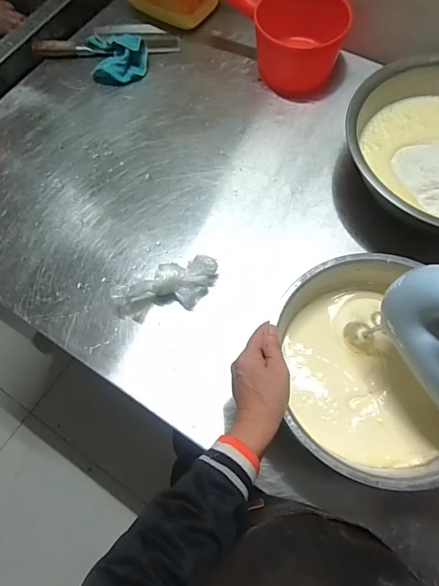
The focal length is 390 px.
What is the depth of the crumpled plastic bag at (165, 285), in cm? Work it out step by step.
Edges: (113, 301), (217, 275)
True size ≈ 16.4 cm
Size in the image = √((217 - 113)² + (301 - 275)²) = 107 px
Distance from the camera = focal length · true size / size in the image = 390 · 16.4 / 107 = 59.8 cm
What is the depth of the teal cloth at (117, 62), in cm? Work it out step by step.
Edges: (85, 44), (145, 44)
True size ≈ 12.1 cm
Size in the image = 145 - 85 = 60 px
Distance from the camera = focal length · true size / size in the image = 390 · 12.1 / 60 = 78.7 cm
